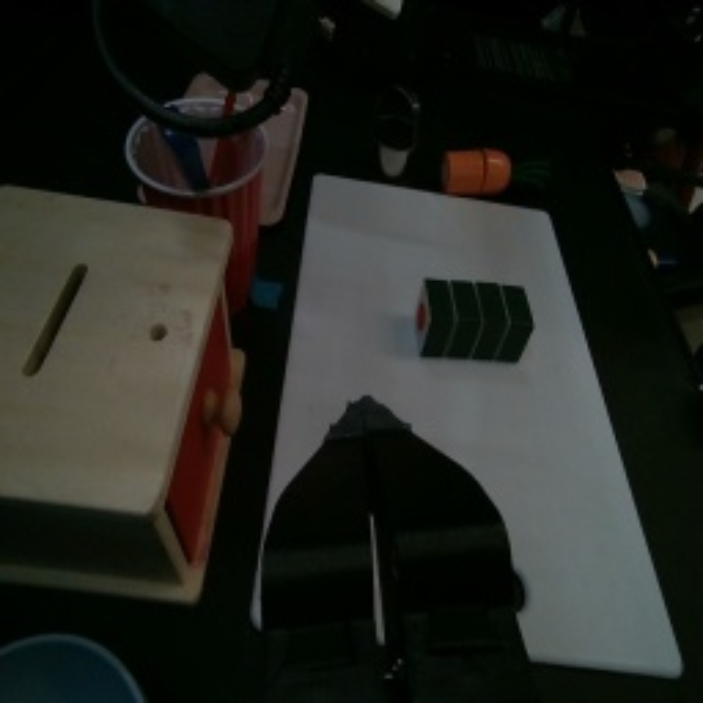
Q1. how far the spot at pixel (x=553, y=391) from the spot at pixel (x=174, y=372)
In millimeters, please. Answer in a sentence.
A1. The vector from the spot at pixel (x=553, y=391) to the spot at pixel (x=174, y=372) has a length of 316 millimeters.

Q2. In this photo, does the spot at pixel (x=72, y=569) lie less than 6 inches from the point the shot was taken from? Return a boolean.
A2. False

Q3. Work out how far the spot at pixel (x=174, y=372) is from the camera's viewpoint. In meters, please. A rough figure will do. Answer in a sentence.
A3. The z-distance from the camera to the spot at pixel (x=174, y=372) is 0.21 meters.

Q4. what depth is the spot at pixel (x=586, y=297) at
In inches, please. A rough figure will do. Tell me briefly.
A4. The spot at pixel (x=586, y=297) sits 17 inches from the camera.

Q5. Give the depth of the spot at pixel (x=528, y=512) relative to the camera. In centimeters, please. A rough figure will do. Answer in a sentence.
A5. Measured from the camera, the spot at pixel (x=528, y=512) is 32 centimeters away.

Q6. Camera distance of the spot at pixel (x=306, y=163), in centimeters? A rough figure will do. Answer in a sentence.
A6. The spot at pixel (x=306, y=163) is at a depth of 51 centimeters.

